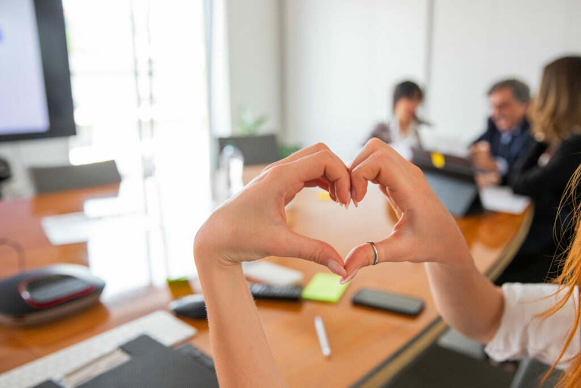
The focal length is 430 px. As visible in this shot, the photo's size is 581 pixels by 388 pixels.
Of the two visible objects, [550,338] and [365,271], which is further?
[365,271]

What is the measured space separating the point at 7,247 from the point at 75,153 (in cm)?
324

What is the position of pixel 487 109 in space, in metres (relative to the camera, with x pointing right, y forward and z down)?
(1.89, 4.16, -0.81)

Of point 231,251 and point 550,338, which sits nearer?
point 231,251

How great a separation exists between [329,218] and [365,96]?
3662 millimetres

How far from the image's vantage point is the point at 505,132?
3.15 meters

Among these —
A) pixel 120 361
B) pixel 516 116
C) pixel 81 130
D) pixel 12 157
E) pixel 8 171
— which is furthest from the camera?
pixel 81 130

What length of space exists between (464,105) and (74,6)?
12.4 feet

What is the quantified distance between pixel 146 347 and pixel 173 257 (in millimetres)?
536

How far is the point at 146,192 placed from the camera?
2041mm

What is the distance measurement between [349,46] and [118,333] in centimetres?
475

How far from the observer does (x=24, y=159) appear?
3.75 m

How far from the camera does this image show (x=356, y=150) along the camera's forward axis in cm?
498

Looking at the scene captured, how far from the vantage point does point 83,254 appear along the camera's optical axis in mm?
1271

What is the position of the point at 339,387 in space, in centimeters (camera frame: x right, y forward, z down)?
(8, 69, 31)

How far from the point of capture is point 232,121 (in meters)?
5.13

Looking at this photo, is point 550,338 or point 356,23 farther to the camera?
point 356,23

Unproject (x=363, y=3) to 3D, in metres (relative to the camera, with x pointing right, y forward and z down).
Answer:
(0.81, 4.82, -2.12)

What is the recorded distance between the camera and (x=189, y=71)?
16.0 feet

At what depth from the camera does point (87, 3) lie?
3957mm

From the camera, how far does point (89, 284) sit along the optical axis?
982 millimetres

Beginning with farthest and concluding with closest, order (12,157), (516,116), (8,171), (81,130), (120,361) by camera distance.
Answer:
(81,130) → (12,157) → (516,116) → (8,171) → (120,361)

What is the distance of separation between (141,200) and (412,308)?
1.37 meters
